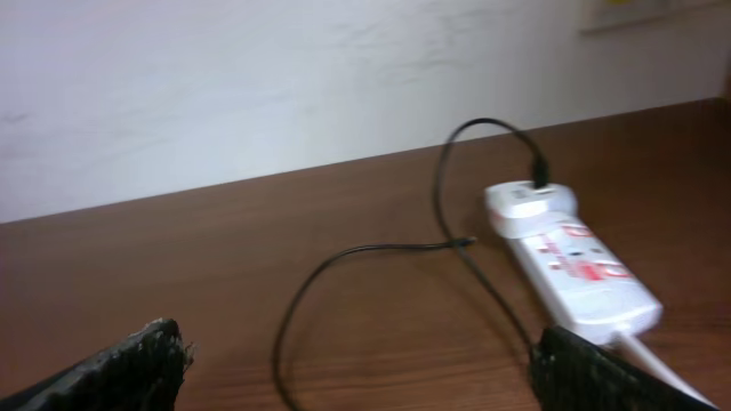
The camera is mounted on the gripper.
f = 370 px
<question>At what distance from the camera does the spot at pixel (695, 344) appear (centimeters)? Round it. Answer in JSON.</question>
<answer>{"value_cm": 26}</answer>
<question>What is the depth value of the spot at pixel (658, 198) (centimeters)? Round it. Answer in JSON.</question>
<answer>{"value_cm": 40}</answer>
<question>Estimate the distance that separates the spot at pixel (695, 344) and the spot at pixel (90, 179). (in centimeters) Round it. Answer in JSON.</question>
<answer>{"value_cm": 81}</answer>
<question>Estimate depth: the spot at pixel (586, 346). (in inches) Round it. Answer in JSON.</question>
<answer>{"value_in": 3}</answer>
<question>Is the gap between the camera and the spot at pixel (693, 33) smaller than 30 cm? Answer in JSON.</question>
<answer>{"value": false}</answer>
